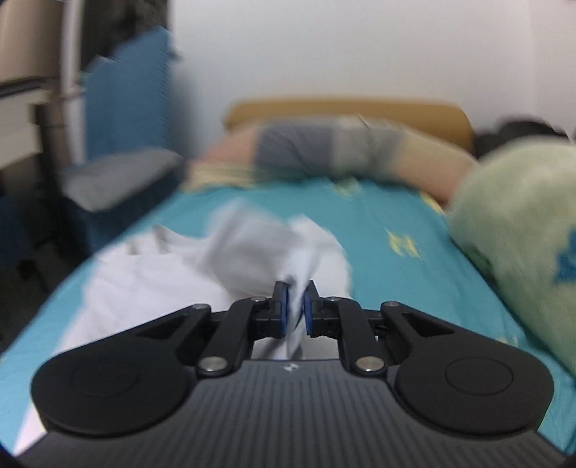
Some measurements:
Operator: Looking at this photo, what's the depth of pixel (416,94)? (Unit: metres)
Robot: 0.797 metres.
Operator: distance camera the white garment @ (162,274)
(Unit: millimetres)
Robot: 214 millimetres.
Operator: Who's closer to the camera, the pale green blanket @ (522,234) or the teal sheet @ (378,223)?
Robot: The pale green blanket.
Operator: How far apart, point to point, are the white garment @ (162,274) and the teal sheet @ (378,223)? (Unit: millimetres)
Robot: 296 millimetres.
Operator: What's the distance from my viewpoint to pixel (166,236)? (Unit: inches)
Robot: 12.4 inches.
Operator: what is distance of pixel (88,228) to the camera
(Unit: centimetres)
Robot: 59.4 centimetres.
